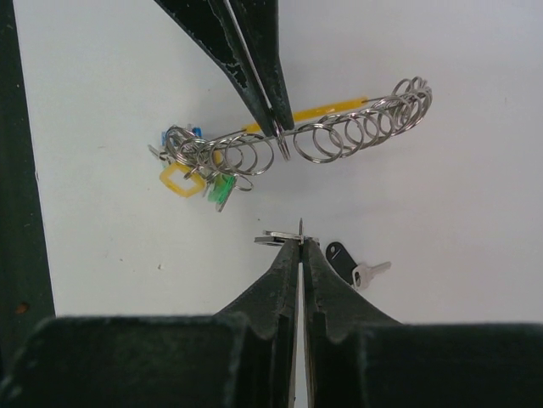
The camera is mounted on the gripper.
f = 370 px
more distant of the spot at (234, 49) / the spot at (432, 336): spot at (234, 49)
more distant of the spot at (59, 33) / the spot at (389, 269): spot at (389, 269)
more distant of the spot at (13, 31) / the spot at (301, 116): spot at (301, 116)
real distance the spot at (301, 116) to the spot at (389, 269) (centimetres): 18.0
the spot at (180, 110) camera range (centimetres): 28.9
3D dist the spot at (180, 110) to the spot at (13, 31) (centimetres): 11.1
